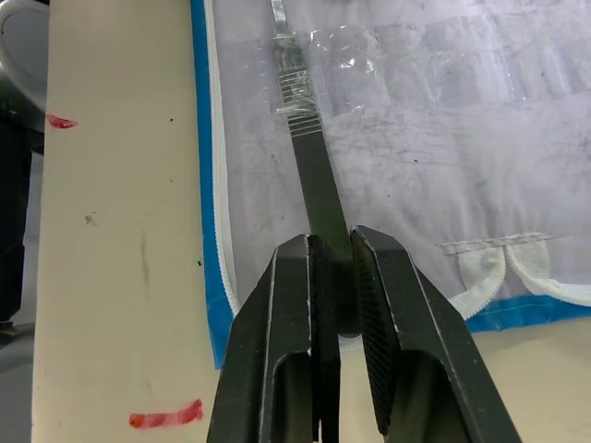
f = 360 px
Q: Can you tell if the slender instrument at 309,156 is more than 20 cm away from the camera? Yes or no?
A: No.
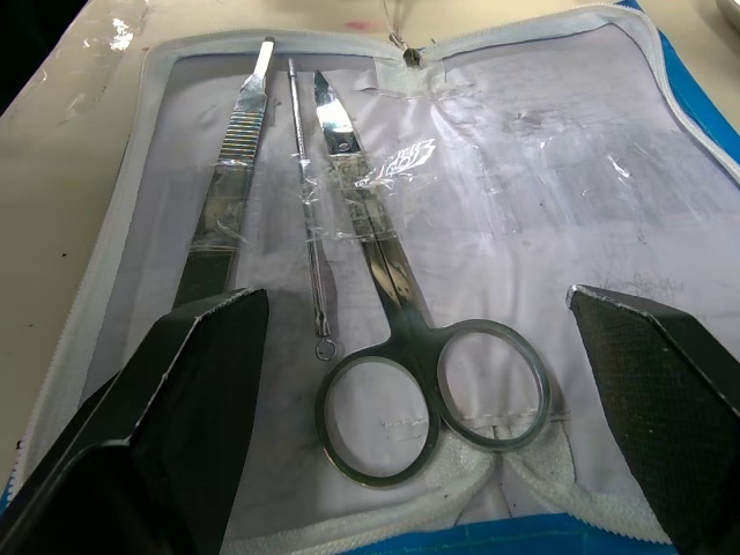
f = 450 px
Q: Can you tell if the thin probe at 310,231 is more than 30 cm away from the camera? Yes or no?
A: No.
